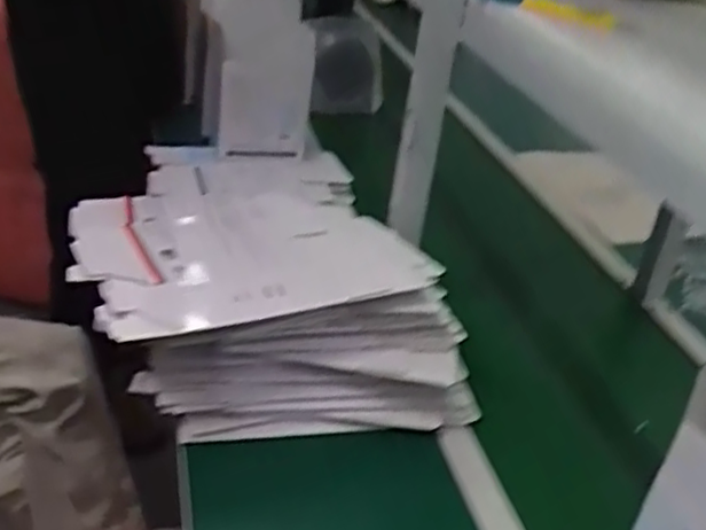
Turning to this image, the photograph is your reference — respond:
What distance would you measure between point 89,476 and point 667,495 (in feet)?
2.863

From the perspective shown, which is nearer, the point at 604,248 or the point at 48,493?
the point at 48,493

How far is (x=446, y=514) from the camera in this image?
81.9 cm

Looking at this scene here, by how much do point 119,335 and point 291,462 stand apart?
25.4 centimetres

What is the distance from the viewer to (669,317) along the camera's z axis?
1.231m

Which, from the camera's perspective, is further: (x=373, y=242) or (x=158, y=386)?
(x=373, y=242)

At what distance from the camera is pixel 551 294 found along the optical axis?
141.2 centimetres

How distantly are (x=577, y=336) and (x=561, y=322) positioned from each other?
0.041 m

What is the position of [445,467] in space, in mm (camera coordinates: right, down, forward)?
(103, 226, 868)

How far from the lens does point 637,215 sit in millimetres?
1386

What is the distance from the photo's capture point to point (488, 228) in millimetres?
1238

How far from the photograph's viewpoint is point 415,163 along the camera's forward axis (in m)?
1.052

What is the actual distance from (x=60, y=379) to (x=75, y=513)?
9.59 inches

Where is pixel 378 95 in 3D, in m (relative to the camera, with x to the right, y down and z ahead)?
(0.067, -0.439, 2.012)

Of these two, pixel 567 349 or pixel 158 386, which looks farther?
pixel 567 349

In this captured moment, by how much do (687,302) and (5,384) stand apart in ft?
3.369

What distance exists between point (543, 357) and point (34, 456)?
86.9 centimetres

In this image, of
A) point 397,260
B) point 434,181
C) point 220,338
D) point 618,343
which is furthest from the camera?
point 618,343

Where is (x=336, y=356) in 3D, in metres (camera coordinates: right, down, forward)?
(-0.019, 0.103, 0.876)

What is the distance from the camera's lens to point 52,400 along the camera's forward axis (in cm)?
112.7

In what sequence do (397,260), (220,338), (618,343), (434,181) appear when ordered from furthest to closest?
(618,343), (434,181), (397,260), (220,338)

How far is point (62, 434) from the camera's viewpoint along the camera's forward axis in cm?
116.0

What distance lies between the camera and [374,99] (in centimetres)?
198.2
